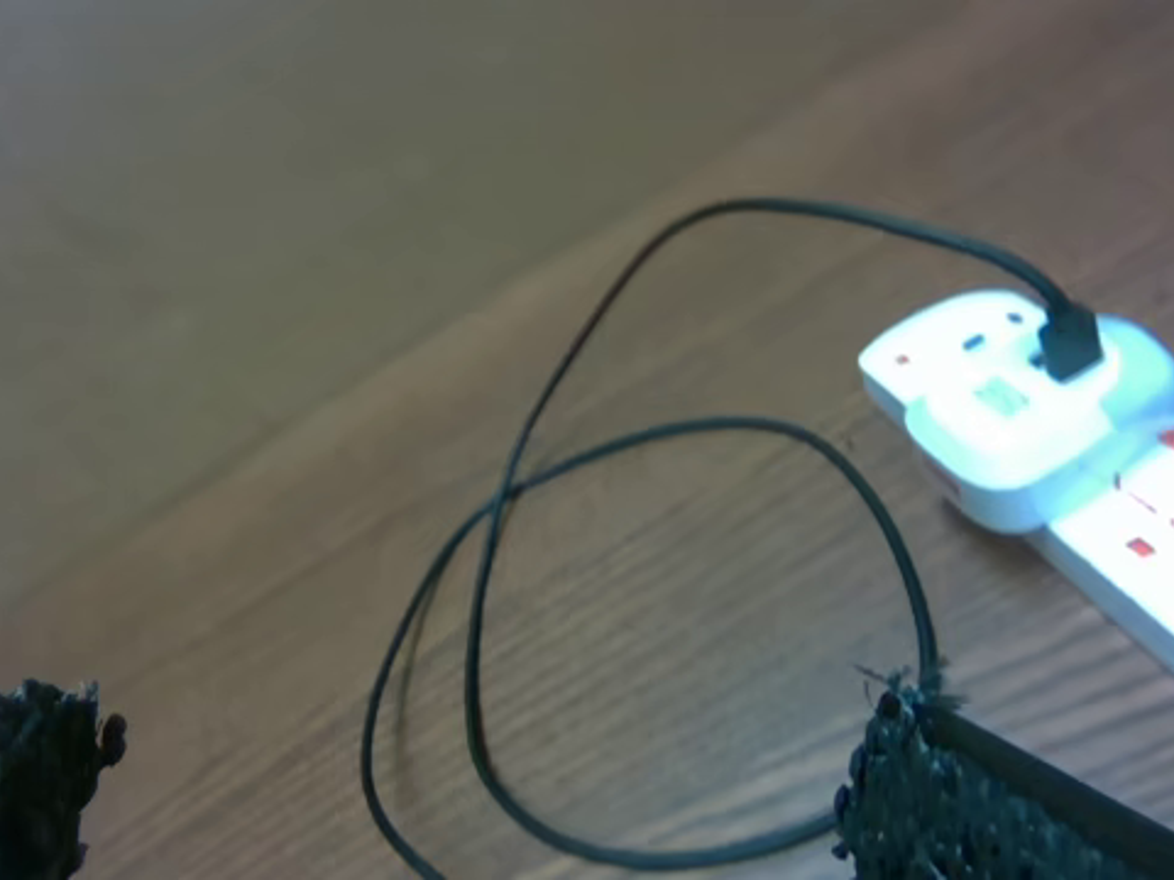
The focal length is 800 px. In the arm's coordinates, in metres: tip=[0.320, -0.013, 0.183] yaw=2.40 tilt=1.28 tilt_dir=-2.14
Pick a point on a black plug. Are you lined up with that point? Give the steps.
Black plug: at (1067, 345)
Going straight down, the gripper lands: below the image
Offset right in the image ≈ 0.124 m
Offset up in the image ≈ 0.142 m
Image right, in the arm's axes = (cos(yaw), sin(yaw)) = (cos(2.40), sin(2.40)) = (-0.737, 0.675)
Image up, in the arm's axes = (-sin(yaw), cos(yaw)) = (-0.675, -0.737)
Move = offset right × image right + offset up × image up = 0.124 × (-0.737, 0.675) + 0.142 × (-0.675, -0.737) = (-0.187, -0.021) m
Goal = tip + move = (0.320, -0.013) + (-0.187, -0.021) = (0.133, -0.034) m
Distance to move = √((-0.187)² + (-0.021)²) = 0.188 m
Lined up (within 0.02 m)? 0.188 ≥ 0.02, so no
